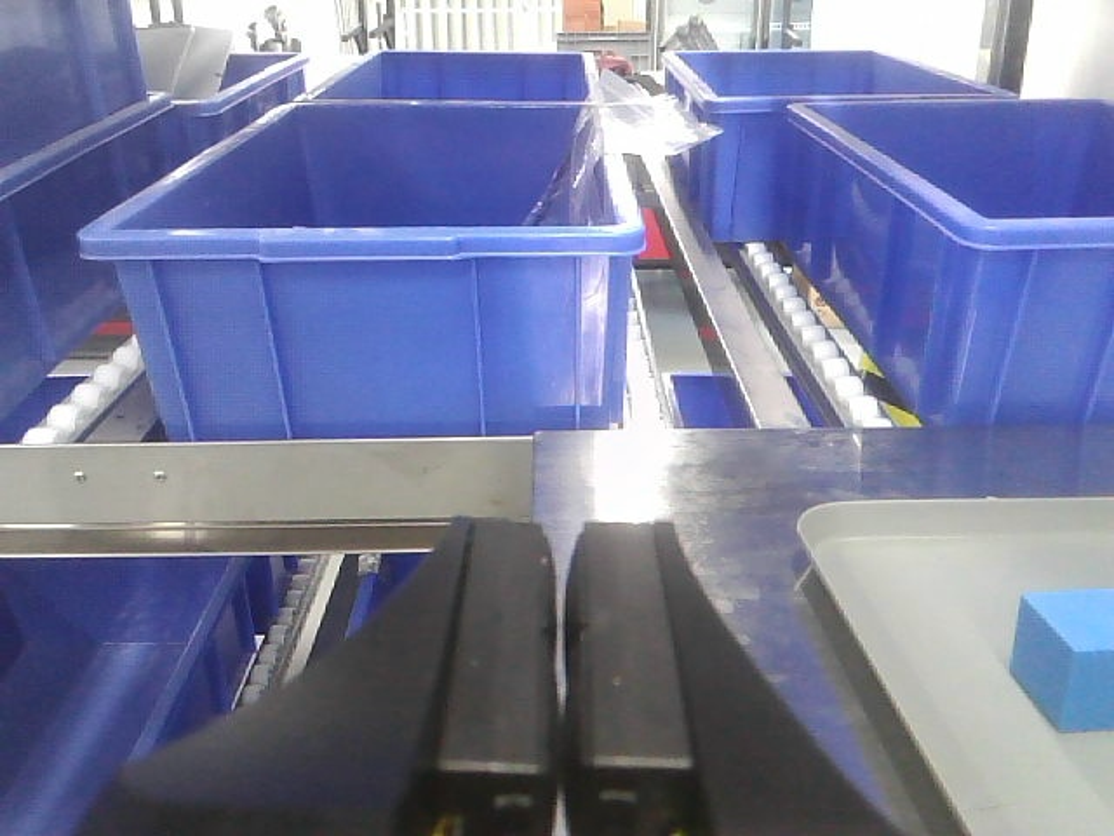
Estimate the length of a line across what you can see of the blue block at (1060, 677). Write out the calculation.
Physical size ≈ 4.9 cm
Edge pixels: (1060, 591), (1060, 732)
Size in the image = 732 − 591 = 141 px
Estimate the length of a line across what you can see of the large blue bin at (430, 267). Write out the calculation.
Physical size ≈ 31.7 cm
Edge pixels: (119, 274), (629, 264)
Size in the image = √((629 − 119)² + (274 − 264)²) = 510 px
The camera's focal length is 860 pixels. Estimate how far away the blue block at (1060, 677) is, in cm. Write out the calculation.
Depth = focal length × physical size / size in the image = 860 × 4.9 / 141 = 29.9 cm
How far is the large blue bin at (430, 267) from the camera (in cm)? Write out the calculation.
Depth = focal length × physical size / size in the image = 860 × 31.7 / 510 = 53.5 cm
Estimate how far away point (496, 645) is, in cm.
9.2
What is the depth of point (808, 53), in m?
1.30
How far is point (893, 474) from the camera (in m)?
0.50
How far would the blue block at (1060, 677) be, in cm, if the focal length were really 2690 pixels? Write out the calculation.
Depth = focal length × physical size / size in the image = 2690 × 4.9 / 141 = 93.5 cm
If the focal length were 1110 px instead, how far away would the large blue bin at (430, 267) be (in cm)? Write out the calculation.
Depth = focal length × physical size / size in the image = 1110 × 31.7 / 510 = 69.0 cm
